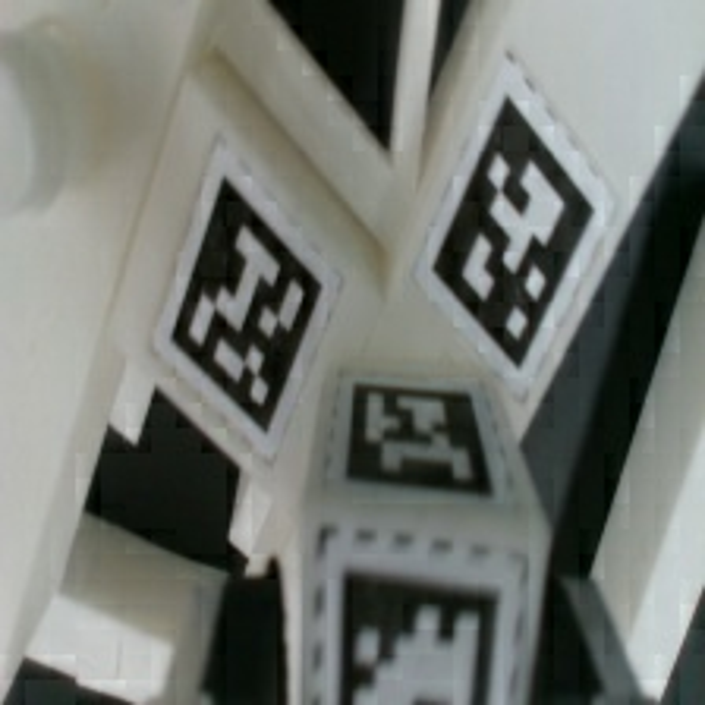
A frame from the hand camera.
- In the actual world, the spot at (382, 278) is how far from the spot at (253, 313)?
- 2.4 centimetres
- Could you estimate how far the spot at (221, 265) is from the camera?
- 8.6 centimetres
- What's the depth to the spot at (247, 95)?
- 8.7 centimetres
- how far away is the spot at (253, 313) from the camera in this shot
- 8.8 centimetres
- The spot at (306, 262) is how far from the spot at (247, 95)?
- 2.0 centimetres
- What distance is the spot at (149, 130) from the camera at?
- 8.1 centimetres
- Estimate how far from the lens the spot at (501, 306) is.
- 8.9 centimetres
